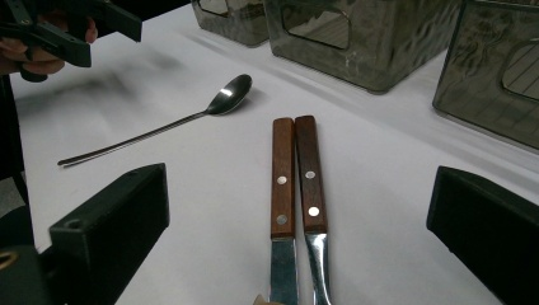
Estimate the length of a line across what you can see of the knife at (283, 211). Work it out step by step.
Real span: about 1.3 cm
Opposite edges: (271, 211), (294, 211)
Span in the image = 294 - 271 = 23 px
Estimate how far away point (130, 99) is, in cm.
30.6
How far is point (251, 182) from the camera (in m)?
0.189
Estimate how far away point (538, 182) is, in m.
0.150
